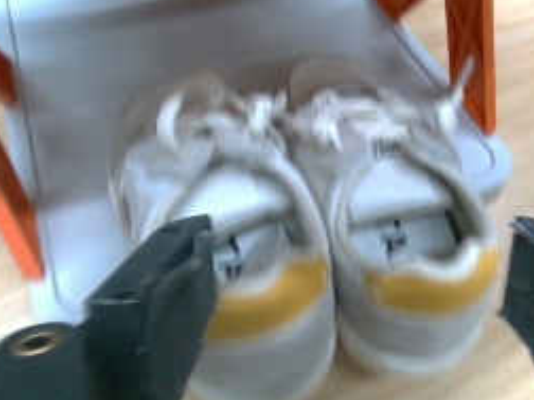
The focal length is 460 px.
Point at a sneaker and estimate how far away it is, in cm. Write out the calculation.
Pixel: (376, 157)
Endpoints: (326, 229), (471, 190)
Apparent span = √((471 - 326)² + (229 - 190)²) = 150 px
Actual span ≈ 5.5 cm
Distance from the camera = focal length × actual span / apparent span = 460 × 5.5 / 150 = 16.9 cm
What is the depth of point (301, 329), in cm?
13.9
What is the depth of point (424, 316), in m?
0.142
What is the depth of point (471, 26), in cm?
24.1
